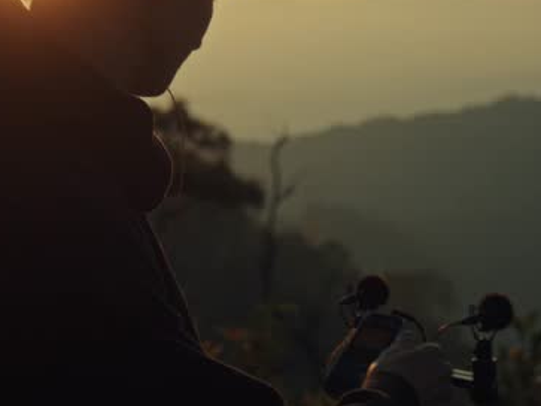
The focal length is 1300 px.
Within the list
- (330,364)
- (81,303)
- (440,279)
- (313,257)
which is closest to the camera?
(81,303)

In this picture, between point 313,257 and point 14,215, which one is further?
point 313,257

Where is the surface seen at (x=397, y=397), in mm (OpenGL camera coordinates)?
(163, -250, -1682)

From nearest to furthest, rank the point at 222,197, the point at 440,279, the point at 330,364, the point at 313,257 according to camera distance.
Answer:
the point at 330,364 → the point at 222,197 → the point at 313,257 → the point at 440,279

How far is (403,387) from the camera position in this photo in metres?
1.70

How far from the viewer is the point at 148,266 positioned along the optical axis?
4.72 feet

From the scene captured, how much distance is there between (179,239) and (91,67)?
42.8 meters

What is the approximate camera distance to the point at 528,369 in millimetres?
6333

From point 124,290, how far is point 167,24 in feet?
1.24

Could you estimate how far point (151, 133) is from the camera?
1555 millimetres

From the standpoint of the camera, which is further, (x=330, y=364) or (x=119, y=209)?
(x=330, y=364)

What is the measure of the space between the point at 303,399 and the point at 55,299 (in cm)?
566

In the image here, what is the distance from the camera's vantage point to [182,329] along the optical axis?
4.76 ft

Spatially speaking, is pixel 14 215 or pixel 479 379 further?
pixel 479 379

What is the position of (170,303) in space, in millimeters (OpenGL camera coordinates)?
(-113, -113, -1467)

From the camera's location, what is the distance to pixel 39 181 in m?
1.40

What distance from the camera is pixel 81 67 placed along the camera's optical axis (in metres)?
1.51

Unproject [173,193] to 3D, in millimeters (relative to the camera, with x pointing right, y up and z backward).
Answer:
(-151, 15, -2024)

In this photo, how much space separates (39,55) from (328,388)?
2.37 ft

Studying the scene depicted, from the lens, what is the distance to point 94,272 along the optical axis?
1.37 meters

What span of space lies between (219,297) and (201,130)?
28051mm

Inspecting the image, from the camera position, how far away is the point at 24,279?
53.5 inches

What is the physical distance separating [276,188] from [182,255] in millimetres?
26375
